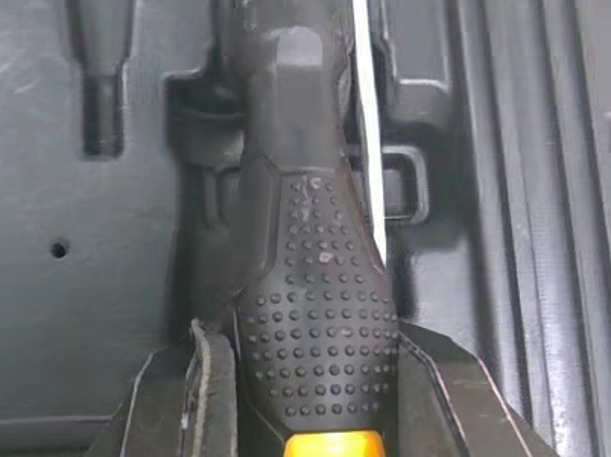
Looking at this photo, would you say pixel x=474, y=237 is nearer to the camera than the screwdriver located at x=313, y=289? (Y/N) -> N.
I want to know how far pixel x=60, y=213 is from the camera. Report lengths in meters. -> That's 0.111 m.
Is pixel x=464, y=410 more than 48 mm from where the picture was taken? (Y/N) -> Y.
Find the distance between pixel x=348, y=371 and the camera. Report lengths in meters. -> It's about 0.076 m away.
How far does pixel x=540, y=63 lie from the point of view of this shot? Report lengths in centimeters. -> That's 12.2 cm.
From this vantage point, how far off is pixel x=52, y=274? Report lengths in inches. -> 4.3 in, roughly.
